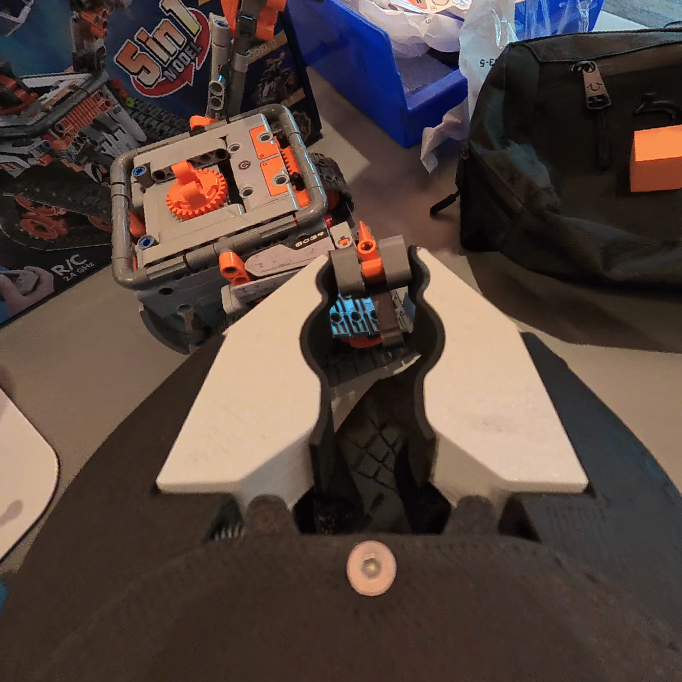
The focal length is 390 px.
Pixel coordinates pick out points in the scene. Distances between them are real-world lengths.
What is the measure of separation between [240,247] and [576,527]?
14.3 cm

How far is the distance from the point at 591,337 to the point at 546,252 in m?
0.074

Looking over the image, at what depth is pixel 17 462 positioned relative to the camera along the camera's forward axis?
10.92 inches

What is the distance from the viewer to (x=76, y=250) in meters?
0.306

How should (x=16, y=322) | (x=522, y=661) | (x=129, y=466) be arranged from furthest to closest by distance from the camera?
(x=16, y=322), (x=129, y=466), (x=522, y=661)

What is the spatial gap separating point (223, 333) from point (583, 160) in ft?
0.841

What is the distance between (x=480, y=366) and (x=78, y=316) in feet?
1.072

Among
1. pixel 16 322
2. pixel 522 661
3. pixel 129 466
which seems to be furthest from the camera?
pixel 16 322

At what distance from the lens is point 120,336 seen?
30.3 centimetres

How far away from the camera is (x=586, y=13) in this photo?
25.3cm

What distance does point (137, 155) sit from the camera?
0.642ft

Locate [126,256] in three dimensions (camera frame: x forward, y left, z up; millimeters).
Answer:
(174, 91, 38)

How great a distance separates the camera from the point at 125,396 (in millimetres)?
284

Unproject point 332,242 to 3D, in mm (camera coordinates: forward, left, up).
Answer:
(159, 3, 42)

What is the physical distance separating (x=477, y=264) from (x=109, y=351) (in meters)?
0.270

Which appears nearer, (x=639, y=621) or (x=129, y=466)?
(x=639, y=621)

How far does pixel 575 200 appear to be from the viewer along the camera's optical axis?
0.229 meters

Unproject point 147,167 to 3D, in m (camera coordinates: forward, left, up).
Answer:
(0.187, 0.091, 0.084)

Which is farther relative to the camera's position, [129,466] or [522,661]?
[129,466]

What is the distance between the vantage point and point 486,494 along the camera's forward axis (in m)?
0.065

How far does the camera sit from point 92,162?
10.33 inches

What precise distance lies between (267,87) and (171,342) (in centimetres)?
20.7
